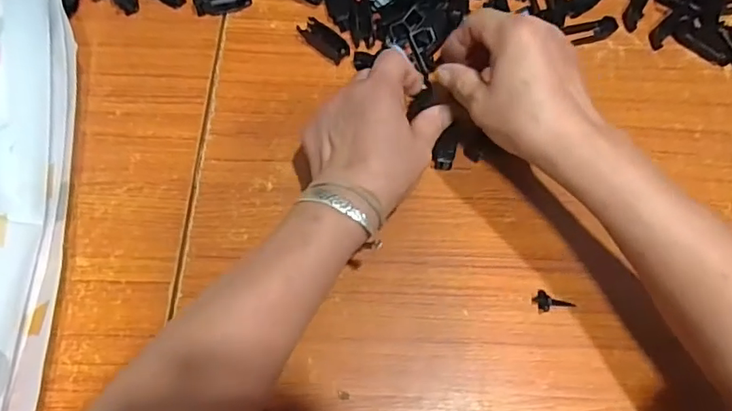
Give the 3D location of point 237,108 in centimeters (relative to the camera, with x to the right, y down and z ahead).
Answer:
(-10.5, -7.8, 43.5)

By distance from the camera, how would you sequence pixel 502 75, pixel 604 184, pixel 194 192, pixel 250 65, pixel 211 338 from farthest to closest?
pixel 250 65 → pixel 194 192 → pixel 502 75 → pixel 604 184 → pixel 211 338

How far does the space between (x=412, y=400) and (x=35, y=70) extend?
0.391 m

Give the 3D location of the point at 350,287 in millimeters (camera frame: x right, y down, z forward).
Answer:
(-11, 60, 372)

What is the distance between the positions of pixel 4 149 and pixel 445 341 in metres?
0.354

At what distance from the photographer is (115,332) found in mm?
359

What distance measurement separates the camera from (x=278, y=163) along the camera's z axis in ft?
1.365

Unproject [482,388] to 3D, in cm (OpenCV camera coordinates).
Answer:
(8.0, 12.6, 34.6)

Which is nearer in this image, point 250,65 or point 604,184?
point 604,184

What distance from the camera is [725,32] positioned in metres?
0.472

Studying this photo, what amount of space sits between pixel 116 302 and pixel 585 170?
0.322 metres

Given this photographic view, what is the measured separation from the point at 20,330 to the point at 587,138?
383 millimetres

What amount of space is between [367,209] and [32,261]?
0.239m

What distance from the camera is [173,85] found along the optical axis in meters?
0.445

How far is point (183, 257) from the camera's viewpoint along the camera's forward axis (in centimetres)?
38.0

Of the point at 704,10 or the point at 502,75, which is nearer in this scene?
the point at 502,75

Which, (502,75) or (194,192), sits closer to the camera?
(502,75)

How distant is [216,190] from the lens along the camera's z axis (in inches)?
15.92

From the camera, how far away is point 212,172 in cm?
41.1

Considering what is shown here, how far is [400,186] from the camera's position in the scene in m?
0.340

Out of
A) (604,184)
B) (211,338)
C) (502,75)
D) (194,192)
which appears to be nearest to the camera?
(211,338)

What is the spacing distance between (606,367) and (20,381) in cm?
39.7

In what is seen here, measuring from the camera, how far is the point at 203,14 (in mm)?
479
